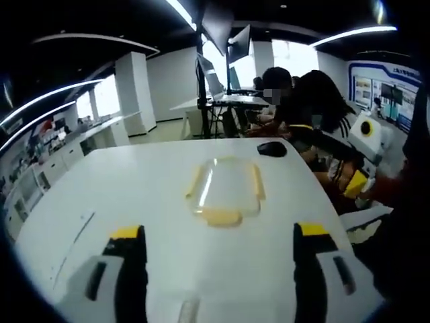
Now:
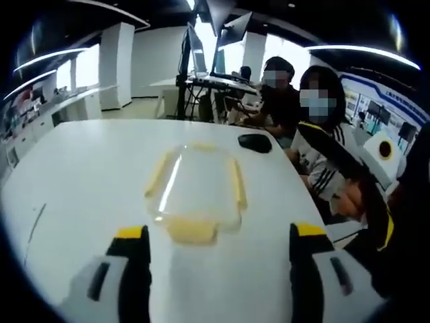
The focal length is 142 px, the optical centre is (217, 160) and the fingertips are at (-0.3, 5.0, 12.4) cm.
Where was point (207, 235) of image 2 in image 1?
[234, 220]
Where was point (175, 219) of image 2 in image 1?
[209, 210]
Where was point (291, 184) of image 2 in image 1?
[306, 180]
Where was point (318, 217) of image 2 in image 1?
[331, 209]
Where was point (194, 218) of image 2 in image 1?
[224, 209]
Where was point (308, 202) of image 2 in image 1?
[321, 194]
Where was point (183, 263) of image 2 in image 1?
[215, 240]
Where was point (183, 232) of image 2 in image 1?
[216, 219]
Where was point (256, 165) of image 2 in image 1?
[274, 167]
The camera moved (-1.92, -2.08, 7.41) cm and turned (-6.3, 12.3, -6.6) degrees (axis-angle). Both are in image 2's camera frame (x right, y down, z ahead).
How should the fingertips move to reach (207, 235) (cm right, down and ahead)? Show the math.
In image 1: (234, 220)
Lens distortion: too large to triangulate
Estimated depth ≈ 16.1 cm
Right of the camera ≈ -1.2 cm
Down from the camera ≈ 9.5 cm
Offset = (right, down, depth) − fingertips = (-1.2, 9.5, 16.1) − (-0.3, 5.0, 12.4) = (-0.9, 4.5, 3.7) cm
If I closed now, would that point be between the fingertips? no
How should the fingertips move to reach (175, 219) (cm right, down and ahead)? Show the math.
In image 1: (209, 210)
Lens distortion: too large to triangulate
Estimated depth ≈ 17.8 cm
Right of the camera ≈ -5.9 cm
Down from the camera ≈ 8.0 cm
Offset = (right, down, depth) − fingertips = (-5.9, 8.0, 17.8) − (-0.3, 5.0, 12.4) = (-5.6, 3.0, 5.4) cm
If I closed now, would that point be between the fingertips? no
